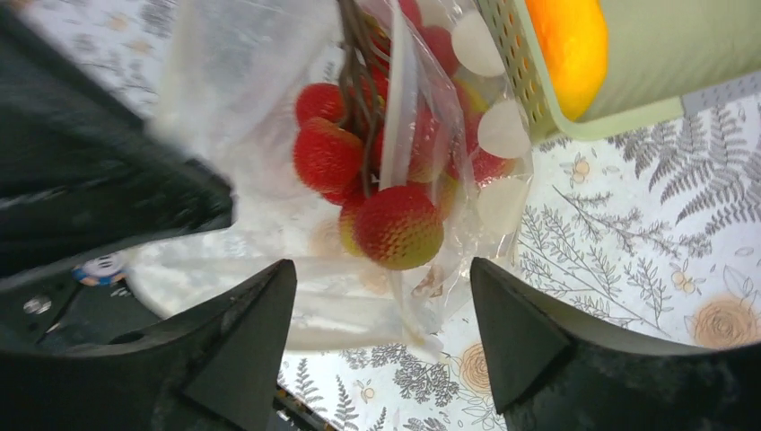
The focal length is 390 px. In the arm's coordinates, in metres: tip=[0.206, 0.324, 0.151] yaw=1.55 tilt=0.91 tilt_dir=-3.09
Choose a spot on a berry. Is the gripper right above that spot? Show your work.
Berry: at (397, 222)
Where the gripper would land: (383, 266)
Gap right in the picture ≈ 0.007 m
Gap up in the picture ≈ 0.017 m
Picture right, in the arm's axes = (cos(yaw), sin(yaw)) = (cos(1.55), sin(1.55)) = (0.021, 1.000)
Picture up, in the arm's axes = (-sin(yaw), cos(yaw)) = (-1.000, 0.021)
Move = gap right · picture right + gap up · picture up = 0.007 · (0.021, 1.000) + 0.017 · (-1.000, 0.021) = (-0.017, 0.007) m
Target = tip + move = (0.206, 0.324) + (-0.017, 0.007) = (0.189, 0.331) m
Distance to move = √((-0.017)² + 0.007²) = 0.018 m
Lined up (within 0.02 m)? 0.018 < 0.02, so yes
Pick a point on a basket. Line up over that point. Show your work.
Basket: at (686, 45)
Where the gripper would land: (383, 266)
Gap right in the picture ≈ 0.208 m
Gap up in the picture ≈ 0.148 m
Picture right, in the arm's axes = (cos(yaw), sin(yaw)) = (cos(1.55), sin(1.55)) = (0.021, 1.000)
Picture up, in the arm's axes = (-sin(yaw), cos(yaw)) = (-1.000, 0.021)
Move = gap right · picture right + gap up · picture up = 0.208 · (0.021, 1.000) + 0.148 · (-1.000, 0.021) = (-0.144, 0.211) m
Target = tip + move = (0.206, 0.324) + (-0.144, 0.211) = (0.062, 0.535) m
Distance to move = √((-0.144)² + 0.211²) = 0.255 m
Already lined up (within 0.02 m)? 0.255 ≥ 0.02, so no
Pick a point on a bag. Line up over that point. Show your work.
Bag: at (258, 49)
Where the gripper would land: (383, 266)
Gap right in the picture ≈ -0.112 m
Gap up in the picture ≈ 0.158 m
Picture right, in the arm's axes = (cos(yaw), sin(yaw)) = (cos(1.55), sin(1.55)) = (0.021, 1.000)
Picture up, in the arm's axes = (-sin(yaw), cos(yaw)) = (-1.000, 0.021)
Move = gap right · picture right + gap up · picture up = -0.112 · (0.021, 1.000) + 0.158 · (-1.000, 0.021) = (-0.160, -0.109) m
Target = tip + move = (0.206, 0.324) + (-0.160, -0.109) = (0.046, 0.215) m
Distance to move = √((-0.160)² + (-0.109)²) = 0.194 m
Already lined up (within 0.02 m)? 0.194 ≥ 0.02, so no
